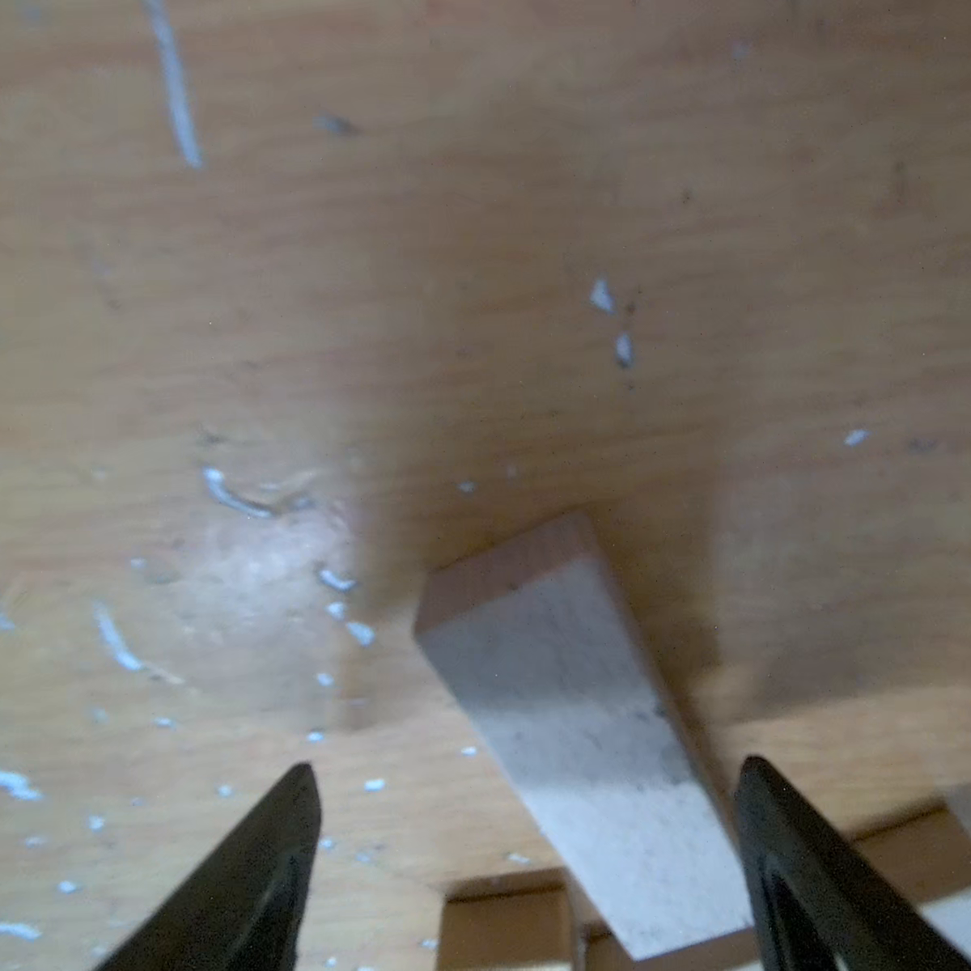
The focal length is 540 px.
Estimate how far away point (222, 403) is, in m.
0.079
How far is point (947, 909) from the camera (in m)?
0.105
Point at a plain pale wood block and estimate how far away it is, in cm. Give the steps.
Location: (515, 932)
Opposite edges: (440, 930), (575, 930)
Size in pixels = 575 - 440 = 135 px
Physical size ≈ 3.0 cm
Distance = focal length * physical size / size in pixels = 540 * 3.0 / 135 = 12.0 cm
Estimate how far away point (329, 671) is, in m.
0.098
